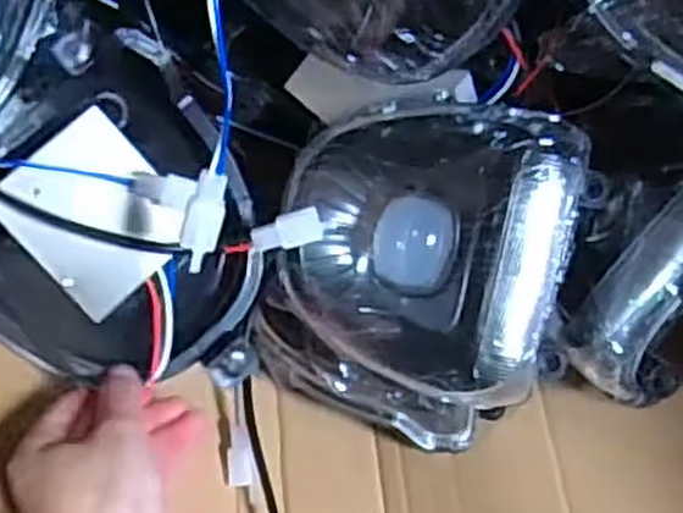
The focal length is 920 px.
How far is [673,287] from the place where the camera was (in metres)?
0.39

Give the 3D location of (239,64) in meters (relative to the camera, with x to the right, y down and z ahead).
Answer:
(-0.049, -0.092, 0.445)

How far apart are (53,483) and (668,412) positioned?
27.3 centimetres

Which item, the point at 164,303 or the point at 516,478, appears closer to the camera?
the point at 164,303

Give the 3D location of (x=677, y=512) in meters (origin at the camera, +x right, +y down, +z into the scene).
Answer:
(0.151, 0.115, 0.412)

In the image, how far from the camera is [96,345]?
0.41m

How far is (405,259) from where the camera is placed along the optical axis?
0.41 m

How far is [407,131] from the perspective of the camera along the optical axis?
414 millimetres

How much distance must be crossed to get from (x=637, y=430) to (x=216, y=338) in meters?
0.20

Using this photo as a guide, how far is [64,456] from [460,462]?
0.654 ft

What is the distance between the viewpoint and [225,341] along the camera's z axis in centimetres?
41.6

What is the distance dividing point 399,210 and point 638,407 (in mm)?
145

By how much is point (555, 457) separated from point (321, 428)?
12.0cm

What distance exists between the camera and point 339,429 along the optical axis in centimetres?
48.2

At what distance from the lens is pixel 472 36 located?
368 millimetres

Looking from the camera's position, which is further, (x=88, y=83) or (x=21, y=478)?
(x=88, y=83)

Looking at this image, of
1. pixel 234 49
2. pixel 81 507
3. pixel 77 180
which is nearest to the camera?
pixel 81 507

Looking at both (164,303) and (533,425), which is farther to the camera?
(533,425)

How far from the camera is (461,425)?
446 millimetres

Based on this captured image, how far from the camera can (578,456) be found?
0.44 metres

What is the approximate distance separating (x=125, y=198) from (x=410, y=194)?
125 mm

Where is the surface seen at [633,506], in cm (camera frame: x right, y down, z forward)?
(13.4, 11.4, 42.1)

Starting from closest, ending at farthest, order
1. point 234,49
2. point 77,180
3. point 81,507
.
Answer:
point 81,507
point 77,180
point 234,49
